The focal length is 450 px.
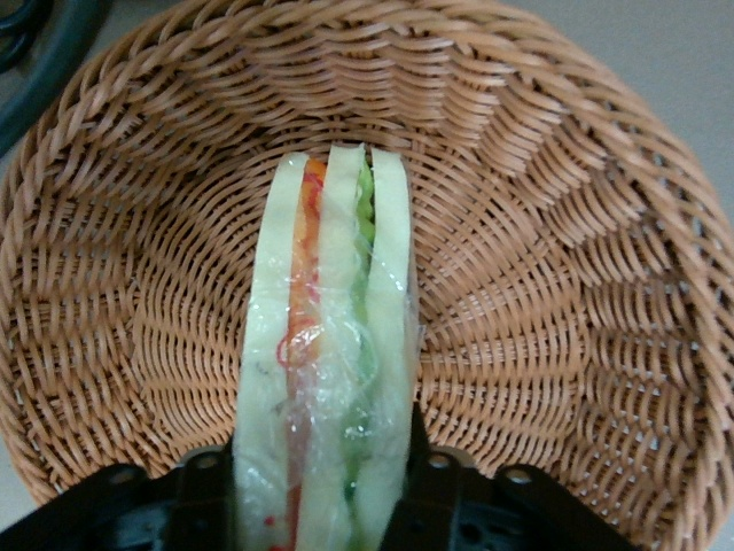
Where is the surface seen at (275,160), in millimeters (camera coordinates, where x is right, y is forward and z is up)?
(-40, 190, 52)

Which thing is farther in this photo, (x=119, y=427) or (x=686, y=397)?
(x=119, y=427)

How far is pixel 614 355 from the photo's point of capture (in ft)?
0.584

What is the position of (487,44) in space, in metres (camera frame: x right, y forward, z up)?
(0.035, 0.130, 0.070)

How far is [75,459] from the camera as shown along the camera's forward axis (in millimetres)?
208

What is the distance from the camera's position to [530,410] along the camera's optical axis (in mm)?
196

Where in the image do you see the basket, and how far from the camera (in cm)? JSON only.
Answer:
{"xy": [551, 288], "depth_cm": 18.3}

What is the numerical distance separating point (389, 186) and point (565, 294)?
0.089m

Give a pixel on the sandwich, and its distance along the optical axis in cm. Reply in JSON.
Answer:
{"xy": [327, 344], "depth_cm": 12.5}

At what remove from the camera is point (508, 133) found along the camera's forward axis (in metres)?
0.157

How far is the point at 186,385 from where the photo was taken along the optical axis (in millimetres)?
222

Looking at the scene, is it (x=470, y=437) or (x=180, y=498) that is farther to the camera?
(x=470, y=437)

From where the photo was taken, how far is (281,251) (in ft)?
0.445

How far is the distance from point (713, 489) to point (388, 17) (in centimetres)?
18.9

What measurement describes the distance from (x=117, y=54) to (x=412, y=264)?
11.9 cm

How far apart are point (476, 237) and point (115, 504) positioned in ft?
0.485

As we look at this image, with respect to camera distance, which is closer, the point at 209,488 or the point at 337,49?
the point at 209,488

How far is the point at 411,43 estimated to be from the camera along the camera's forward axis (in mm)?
139

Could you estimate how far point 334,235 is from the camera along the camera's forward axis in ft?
0.453
